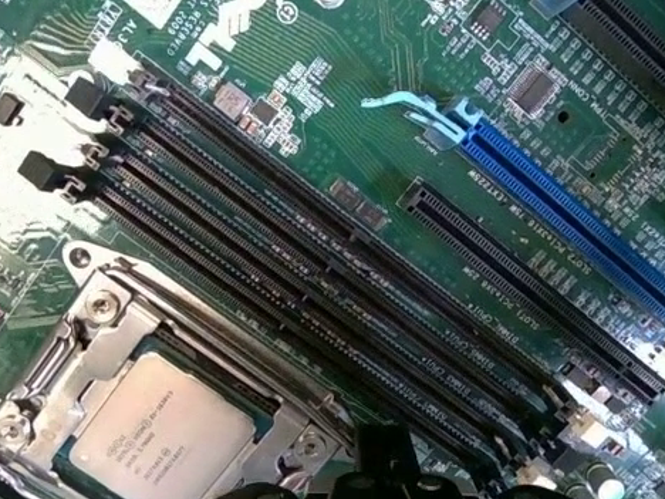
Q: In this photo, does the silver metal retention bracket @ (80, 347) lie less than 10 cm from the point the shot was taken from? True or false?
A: false
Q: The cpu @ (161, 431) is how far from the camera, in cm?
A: 15.0 cm
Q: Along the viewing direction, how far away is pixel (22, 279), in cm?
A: 14.9 cm
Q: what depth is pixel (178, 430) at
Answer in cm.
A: 15.1 cm
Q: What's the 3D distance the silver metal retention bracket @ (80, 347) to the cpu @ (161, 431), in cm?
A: 3.1 cm
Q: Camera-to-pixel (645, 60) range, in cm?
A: 13.0 cm
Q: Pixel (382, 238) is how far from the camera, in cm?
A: 14.8 cm
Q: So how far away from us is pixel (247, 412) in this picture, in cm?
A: 15.0 cm
